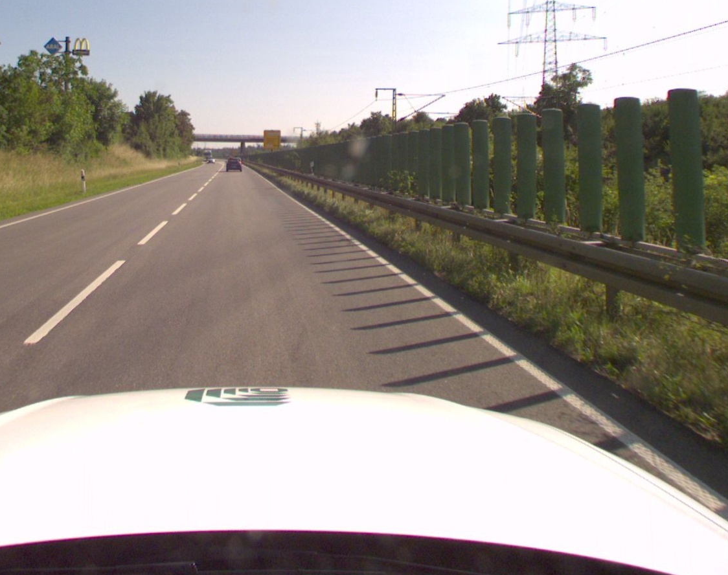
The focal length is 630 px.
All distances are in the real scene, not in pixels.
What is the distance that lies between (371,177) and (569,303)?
366 inches

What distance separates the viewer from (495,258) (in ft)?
28.7

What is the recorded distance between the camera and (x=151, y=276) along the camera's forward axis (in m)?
8.04

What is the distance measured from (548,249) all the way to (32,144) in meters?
31.6

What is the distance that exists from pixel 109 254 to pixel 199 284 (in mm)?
3125

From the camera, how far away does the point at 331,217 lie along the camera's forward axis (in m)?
15.9

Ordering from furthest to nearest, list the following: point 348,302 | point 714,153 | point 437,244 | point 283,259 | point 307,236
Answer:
point 714,153 → point 307,236 → point 437,244 → point 283,259 → point 348,302

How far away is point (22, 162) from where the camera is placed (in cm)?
2867

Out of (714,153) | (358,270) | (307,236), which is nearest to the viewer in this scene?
(358,270)

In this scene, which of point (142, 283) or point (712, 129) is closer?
point (142, 283)

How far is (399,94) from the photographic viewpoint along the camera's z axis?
49342 mm

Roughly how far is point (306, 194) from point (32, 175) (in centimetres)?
1384

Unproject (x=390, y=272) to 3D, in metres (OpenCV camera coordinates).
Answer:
(0.28, -0.21, 8.44)

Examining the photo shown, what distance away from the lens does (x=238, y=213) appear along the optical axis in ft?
56.4

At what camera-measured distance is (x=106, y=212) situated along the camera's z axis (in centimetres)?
1761

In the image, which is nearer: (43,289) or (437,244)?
(43,289)

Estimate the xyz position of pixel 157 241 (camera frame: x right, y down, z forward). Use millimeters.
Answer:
(-3861, -769, 11349)

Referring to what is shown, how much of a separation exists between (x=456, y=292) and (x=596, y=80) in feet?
217

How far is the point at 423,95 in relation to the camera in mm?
49942

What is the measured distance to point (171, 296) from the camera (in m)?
6.81

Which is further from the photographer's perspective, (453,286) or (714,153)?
(714,153)

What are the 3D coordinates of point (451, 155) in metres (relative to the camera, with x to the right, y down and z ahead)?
(1.29, -2.02, 10.00)

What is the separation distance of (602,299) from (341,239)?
6.01m
